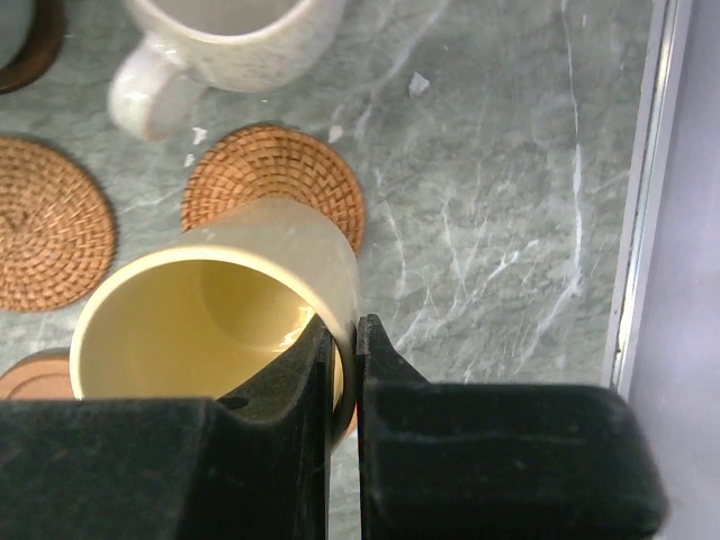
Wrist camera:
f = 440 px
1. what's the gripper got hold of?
it's gripping the rim of a pale yellow cup.
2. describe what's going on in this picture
a dark gripper is at the bottom of the view, over a grey marble-look surface with white veins. there are round coasters, some of them woven, along with a speckled mug and a pale yellow cup. a metallic edge runs down the right side.
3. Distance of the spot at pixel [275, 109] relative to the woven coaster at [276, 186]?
43 millimeters.
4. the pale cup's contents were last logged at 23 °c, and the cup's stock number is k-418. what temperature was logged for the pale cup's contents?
23 °c
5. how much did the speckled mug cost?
i can't tell what it cost from a photo.
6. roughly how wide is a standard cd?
about 12 cm across
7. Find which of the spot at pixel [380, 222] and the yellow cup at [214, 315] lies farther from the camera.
The spot at pixel [380, 222].
